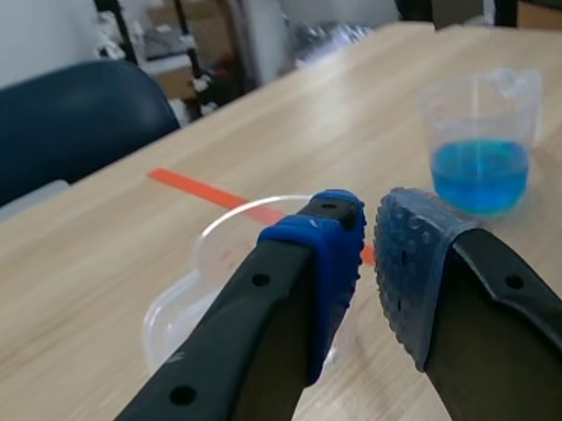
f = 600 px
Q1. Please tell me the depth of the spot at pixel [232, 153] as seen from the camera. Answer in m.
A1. 0.658 metres

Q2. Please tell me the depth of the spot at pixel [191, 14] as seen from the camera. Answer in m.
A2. 2.584 metres

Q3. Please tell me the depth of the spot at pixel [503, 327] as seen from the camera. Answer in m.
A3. 0.102 metres

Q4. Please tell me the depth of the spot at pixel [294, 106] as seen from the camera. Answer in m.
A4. 0.746 metres

